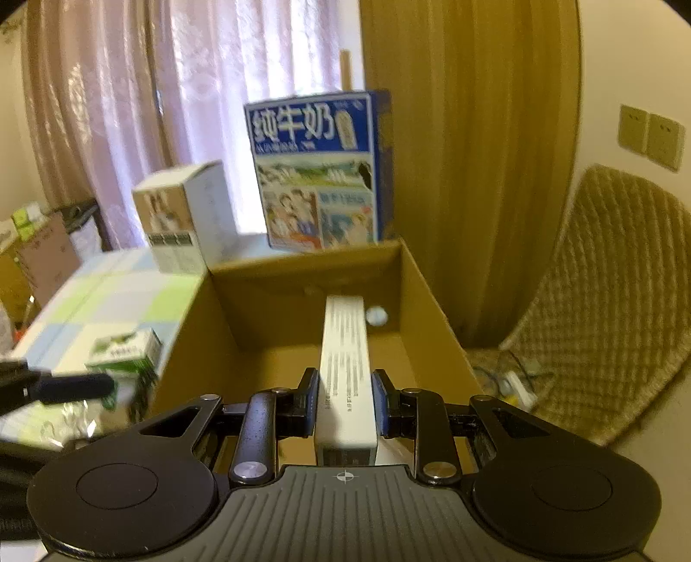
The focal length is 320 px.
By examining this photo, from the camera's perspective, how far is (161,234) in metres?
0.506

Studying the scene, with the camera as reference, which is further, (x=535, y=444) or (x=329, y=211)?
(x=329, y=211)

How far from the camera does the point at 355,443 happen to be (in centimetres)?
9.9

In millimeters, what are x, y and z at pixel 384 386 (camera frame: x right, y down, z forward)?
(14, 30, 110)

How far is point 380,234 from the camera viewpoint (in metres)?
0.506

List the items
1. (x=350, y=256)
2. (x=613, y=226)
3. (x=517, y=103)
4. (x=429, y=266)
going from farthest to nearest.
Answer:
(x=429, y=266) → (x=517, y=103) → (x=613, y=226) → (x=350, y=256)

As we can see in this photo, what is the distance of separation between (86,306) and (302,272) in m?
0.512

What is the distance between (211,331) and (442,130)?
537mm

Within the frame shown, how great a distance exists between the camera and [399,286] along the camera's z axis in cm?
35.4

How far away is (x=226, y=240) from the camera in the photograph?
1.943 feet

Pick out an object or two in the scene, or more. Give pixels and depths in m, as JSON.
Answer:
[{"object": "white carton", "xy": [346, 359], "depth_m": 0.134}, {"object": "green-and-white carton", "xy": [125, 355], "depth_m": 0.356}]

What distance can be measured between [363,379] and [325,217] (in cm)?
42.9

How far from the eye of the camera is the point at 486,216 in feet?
2.157

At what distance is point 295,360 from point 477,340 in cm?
68.2

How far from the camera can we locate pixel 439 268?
733 millimetres

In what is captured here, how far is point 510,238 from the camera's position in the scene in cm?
69.4

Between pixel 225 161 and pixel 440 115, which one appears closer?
pixel 440 115

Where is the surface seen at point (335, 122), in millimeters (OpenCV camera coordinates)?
(-11, -252, 411)
